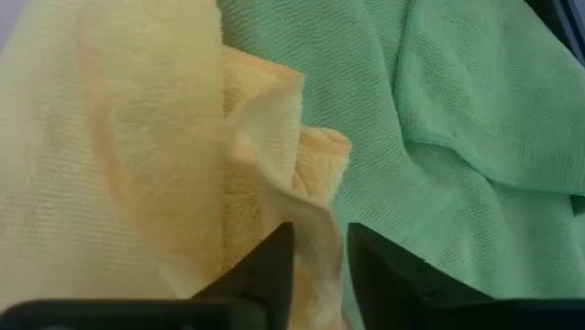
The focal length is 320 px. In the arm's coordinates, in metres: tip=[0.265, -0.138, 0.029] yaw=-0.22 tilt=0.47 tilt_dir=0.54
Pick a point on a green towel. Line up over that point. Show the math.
Green towel: at (458, 95)
Spot straight below the gripper: (311, 228)
Offset right in the image ≈ 0.104 m
Offset up in the image ≈ 0.063 m
Image right, in the arm's axes = (cos(yaw), sin(yaw)) = (cos(-0.22), sin(-0.22)) = (0.976, -0.218)
Image up, in the arm's axes = (-sin(yaw), cos(yaw)) = (0.218, 0.976)
Move = offset right * image right + offset up * image up = 0.104 * (0.976, -0.218) + 0.063 * (0.218, 0.976) = (0.115, 0.039) m
Goal = tip + move = (0.265, -0.138) + (0.115, 0.039) = (0.380, -0.099) m
Distance to move = sqrt(0.115^2 + 0.039^2) = 0.121 m
Lined up to begin with (within 0.02 m)? 0.121 >= 0.02, so no
